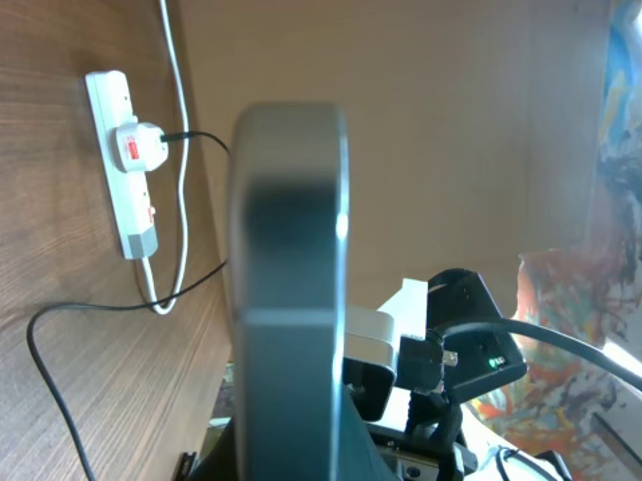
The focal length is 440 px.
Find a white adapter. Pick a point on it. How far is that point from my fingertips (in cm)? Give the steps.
Where the fingertips would meet: at (298, 395), depth ~ 9.5 cm
White adapter: at (133, 147), depth ~ 43.5 cm
Forward = object depth - fingertip depth = 43.5 - 9.5 = 34.0 cm
Right of the fingertips ~ -16.9 cm
Down from the fingertips ~ -12.9 cm
Total distance = sqrt(forward**2 + right**2 + down**2) = sqrt(34.0**2 + (-16.9)**2 + (-12.9)**2) = 40.1 cm
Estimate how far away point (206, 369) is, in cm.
76.4
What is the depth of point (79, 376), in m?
0.383
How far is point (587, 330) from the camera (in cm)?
264.3
